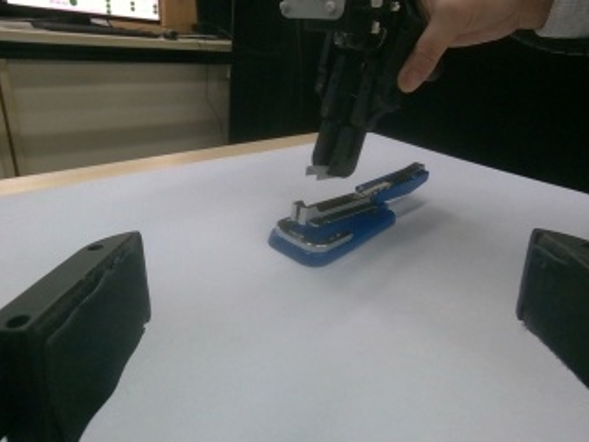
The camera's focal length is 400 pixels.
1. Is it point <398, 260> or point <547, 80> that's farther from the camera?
point <547, 80>
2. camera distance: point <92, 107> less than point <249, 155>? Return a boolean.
false
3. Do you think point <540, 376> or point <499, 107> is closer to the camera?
point <540, 376>
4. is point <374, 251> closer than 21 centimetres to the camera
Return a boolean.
false
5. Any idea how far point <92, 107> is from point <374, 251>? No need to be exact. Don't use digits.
one hundred forty-five centimetres
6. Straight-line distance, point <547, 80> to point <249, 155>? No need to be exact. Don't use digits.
fifty-eight centimetres
